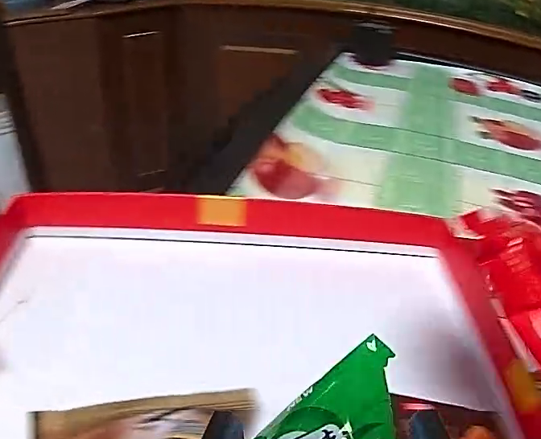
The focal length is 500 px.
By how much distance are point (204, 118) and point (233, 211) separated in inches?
52.87

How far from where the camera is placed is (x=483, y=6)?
4.111 ft

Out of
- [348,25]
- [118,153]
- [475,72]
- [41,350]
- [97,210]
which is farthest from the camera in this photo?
[118,153]

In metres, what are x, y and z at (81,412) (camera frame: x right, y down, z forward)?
(-0.065, 0.062, 0.149)

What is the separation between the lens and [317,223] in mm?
287

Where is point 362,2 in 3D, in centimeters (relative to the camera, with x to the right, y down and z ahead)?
(24.2, -62.1, 129.6)

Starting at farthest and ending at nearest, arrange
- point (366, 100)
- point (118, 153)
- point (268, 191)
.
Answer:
point (118, 153), point (366, 100), point (268, 191)

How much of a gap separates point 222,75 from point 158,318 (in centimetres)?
134.2

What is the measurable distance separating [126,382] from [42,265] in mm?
99

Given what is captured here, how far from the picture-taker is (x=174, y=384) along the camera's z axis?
0.200m

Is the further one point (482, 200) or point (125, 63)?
point (125, 63)

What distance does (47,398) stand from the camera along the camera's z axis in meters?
0.186

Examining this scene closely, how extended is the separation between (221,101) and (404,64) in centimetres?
91.2

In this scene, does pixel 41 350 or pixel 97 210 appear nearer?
pixel 41 350

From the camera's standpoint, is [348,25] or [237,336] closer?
[237,336]

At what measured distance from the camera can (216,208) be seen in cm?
28.0

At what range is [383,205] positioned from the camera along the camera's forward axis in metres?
0.355

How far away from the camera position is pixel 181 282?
0.255m

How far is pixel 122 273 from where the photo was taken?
25.8 cm

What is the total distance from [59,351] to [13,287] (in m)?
0.058

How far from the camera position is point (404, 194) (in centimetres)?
37.1

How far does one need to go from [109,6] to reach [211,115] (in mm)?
482

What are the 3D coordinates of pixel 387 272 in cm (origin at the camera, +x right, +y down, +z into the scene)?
(6.6, 3.0, 27.5)
